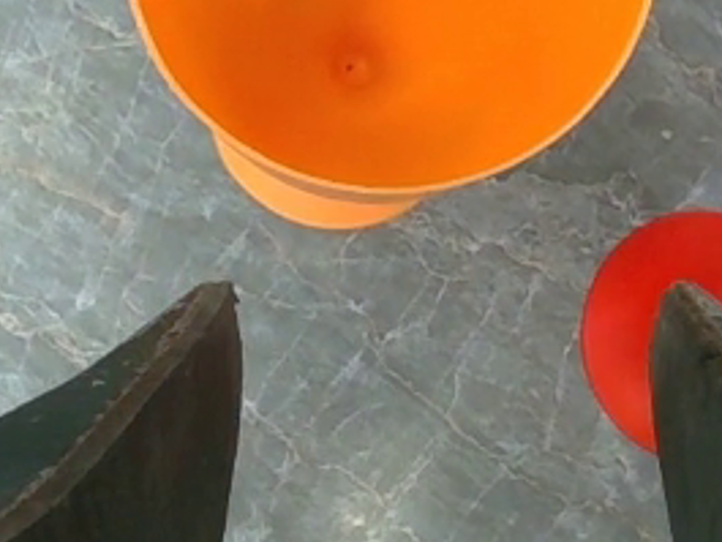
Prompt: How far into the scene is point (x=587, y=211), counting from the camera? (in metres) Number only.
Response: 0.346

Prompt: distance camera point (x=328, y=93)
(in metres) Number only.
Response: 0.284

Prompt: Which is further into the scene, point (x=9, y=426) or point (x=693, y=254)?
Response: point (x=693, y=254)

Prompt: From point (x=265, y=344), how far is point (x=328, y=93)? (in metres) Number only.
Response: 0.086

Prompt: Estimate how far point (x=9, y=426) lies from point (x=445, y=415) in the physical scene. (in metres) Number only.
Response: 0.247

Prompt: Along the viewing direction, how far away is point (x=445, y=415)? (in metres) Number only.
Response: 0.342

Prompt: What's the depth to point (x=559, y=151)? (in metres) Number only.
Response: 0.346

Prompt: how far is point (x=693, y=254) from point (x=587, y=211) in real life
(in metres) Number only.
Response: 0.035

